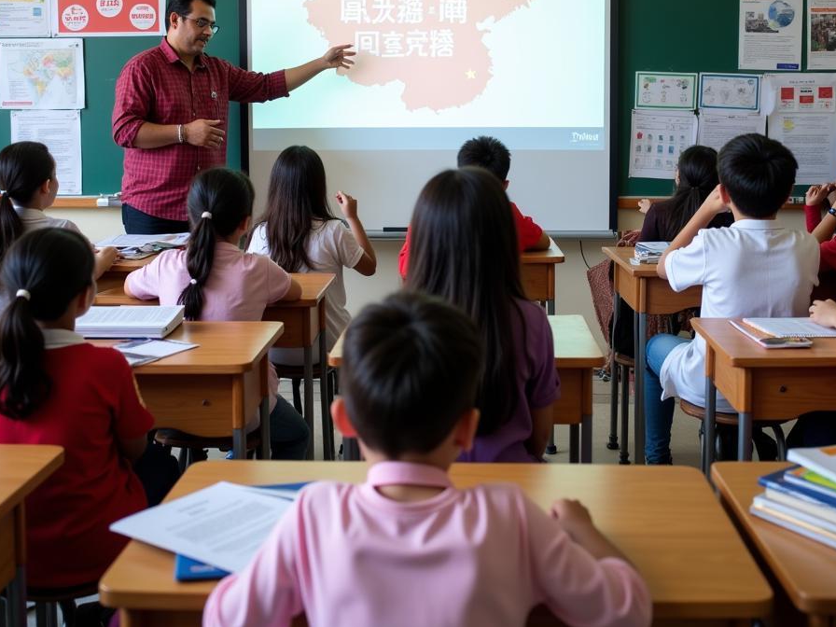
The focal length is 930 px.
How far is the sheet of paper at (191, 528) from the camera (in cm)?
123.6
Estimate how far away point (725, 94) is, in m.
4.520
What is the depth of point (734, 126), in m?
4.520
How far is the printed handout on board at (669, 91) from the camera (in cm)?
451.6
